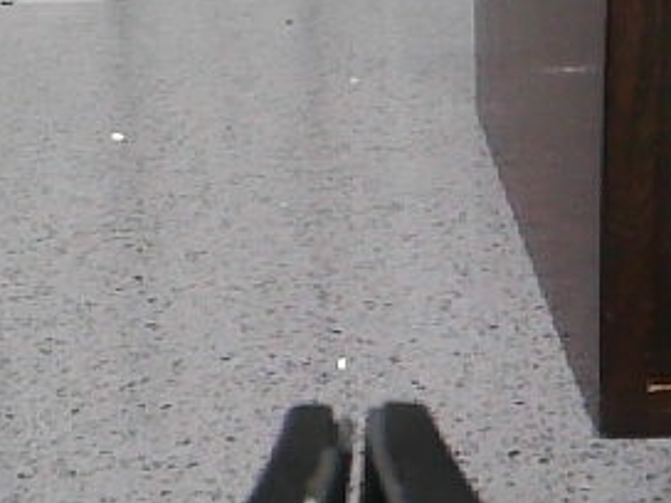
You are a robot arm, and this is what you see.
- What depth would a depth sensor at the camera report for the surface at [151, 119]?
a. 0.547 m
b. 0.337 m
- a.
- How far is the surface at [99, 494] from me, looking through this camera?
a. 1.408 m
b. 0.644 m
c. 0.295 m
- c.
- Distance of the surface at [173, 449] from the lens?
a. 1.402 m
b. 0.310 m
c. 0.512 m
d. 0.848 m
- b.
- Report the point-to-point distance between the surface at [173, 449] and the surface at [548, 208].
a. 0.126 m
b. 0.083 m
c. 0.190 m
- a.
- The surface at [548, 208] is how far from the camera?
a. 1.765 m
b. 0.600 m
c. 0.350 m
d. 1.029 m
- c.
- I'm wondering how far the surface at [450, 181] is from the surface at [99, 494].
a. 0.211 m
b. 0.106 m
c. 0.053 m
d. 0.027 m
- a.
